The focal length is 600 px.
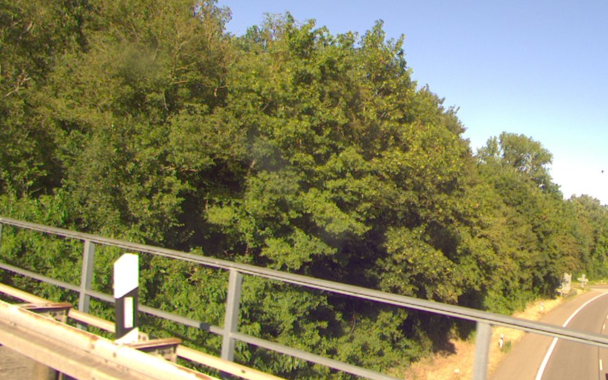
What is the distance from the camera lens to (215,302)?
16.6 metres

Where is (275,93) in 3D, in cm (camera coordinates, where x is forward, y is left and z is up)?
(2174, 92, 325)

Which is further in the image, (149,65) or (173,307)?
(149,65)

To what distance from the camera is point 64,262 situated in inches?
629

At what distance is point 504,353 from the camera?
3896cm

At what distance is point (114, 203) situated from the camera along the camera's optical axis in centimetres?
1955

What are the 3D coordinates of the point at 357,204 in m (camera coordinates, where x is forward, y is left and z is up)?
(20.65, -1.89, -0.49)

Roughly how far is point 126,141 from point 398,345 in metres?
18.1

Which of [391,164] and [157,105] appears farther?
[391,164]

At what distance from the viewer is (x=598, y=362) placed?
4015 centimetres

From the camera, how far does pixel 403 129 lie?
25088mm

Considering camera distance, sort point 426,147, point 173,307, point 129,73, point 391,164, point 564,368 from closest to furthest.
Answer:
point 173,307 → point 129,73 → point 391,164 → point 426,147 → point 564,368

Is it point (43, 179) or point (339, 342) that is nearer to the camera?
point (43, 179)

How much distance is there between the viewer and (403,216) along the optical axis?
84.3 ft

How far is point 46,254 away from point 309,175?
7.79m

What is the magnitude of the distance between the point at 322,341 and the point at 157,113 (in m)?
9.05

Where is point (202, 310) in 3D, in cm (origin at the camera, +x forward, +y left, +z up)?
(1482, 240, -283)

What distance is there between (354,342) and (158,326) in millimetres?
12325

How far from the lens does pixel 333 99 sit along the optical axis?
2176 cm

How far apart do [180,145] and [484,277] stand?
2105 centimetres

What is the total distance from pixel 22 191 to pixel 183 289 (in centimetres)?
521

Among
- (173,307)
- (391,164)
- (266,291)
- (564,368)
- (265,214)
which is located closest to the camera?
(173,307)

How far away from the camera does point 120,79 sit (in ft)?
60.5
